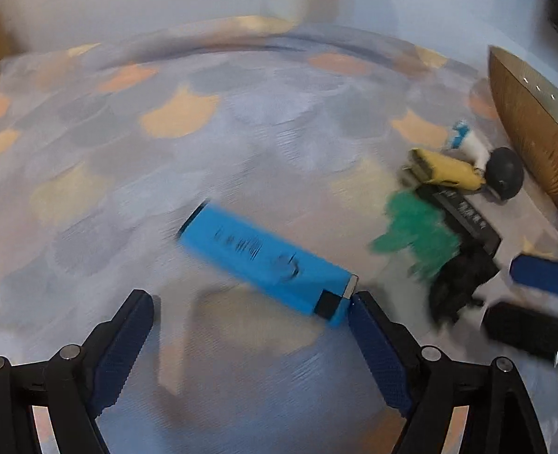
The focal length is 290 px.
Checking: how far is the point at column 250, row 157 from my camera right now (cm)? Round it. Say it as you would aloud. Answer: sixteen centimetres
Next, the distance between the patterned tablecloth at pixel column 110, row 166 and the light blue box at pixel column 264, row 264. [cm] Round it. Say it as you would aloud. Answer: twelve centimetres
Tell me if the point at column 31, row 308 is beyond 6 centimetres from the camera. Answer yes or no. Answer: yes
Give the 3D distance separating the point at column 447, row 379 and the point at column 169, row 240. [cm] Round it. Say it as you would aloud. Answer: thirteen centimetres
